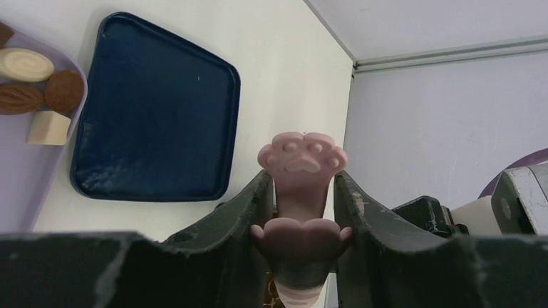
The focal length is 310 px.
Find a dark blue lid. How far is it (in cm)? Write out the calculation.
Location: (158, 126)
Opposite edges: (145, 200), (175, 35)
Apparent size = √((175 − 145)² + (200 − 35)²) = 168 px
True size ≈ 18.9 cm
Distance = focal length × true size / apparent size = 310 × 18.9 / 168 = 34.9 cm
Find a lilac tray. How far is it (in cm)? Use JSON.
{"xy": [28, 161], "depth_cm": 24.5}
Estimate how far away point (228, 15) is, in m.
0.434
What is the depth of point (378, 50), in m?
0.795
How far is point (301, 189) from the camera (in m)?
0.118
